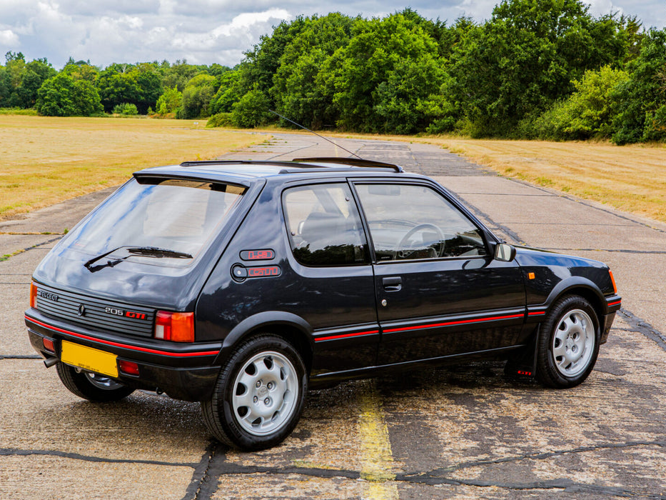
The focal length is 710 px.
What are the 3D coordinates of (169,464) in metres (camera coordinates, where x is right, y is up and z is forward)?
(-0.81, -1.06, 3.52)

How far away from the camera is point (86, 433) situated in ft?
12.9

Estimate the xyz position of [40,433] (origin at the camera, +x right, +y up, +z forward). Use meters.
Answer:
(-1.60, -1.01, 3.88)

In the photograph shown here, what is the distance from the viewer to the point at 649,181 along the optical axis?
81.3 ft

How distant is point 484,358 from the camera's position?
4731 mm

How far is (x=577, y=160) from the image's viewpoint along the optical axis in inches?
1411

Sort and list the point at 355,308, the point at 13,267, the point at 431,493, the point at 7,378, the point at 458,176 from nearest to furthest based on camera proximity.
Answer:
the point at 431,493
the point at 355,308
the point at 7,378
the point at 13,267
the point at 458,176

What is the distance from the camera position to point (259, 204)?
150 inches

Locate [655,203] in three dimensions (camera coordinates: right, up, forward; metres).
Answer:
(8.32, 1.19, 18.44)

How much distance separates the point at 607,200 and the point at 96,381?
1743cm

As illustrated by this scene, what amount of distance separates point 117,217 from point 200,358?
44.2 inches

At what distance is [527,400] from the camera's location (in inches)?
185

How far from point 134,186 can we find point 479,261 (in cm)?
220

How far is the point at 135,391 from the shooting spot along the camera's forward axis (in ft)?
15.5

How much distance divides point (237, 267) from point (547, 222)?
11.7 m

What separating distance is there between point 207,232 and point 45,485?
1421mm

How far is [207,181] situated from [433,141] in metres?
57.9

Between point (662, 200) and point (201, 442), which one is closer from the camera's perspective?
point (201, 442)

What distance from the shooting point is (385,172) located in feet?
14.7

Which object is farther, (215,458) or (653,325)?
(653,325)

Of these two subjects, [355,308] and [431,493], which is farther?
[355,308]

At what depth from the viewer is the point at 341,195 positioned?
424 centimetres

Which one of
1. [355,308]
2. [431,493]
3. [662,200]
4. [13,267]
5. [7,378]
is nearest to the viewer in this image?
[431,493]
